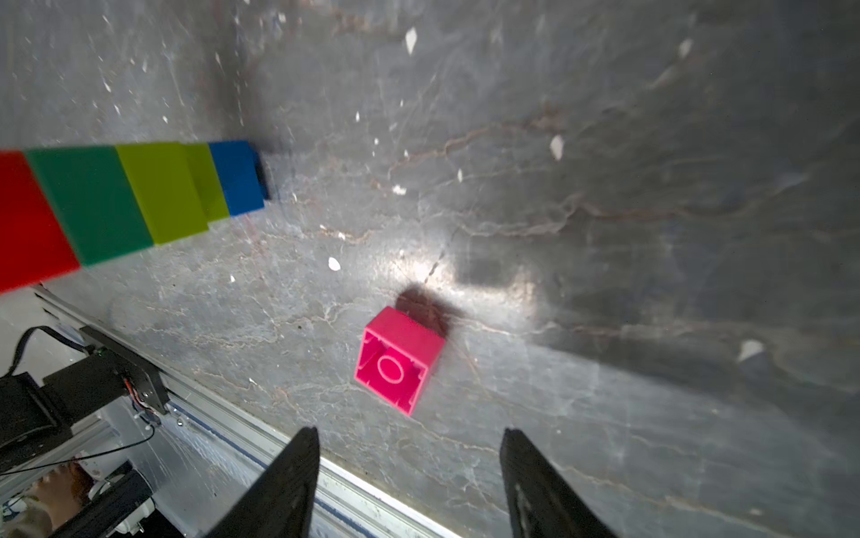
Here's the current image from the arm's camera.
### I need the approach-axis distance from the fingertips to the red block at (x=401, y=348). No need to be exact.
Roughly 4 cm ahead of the tips.

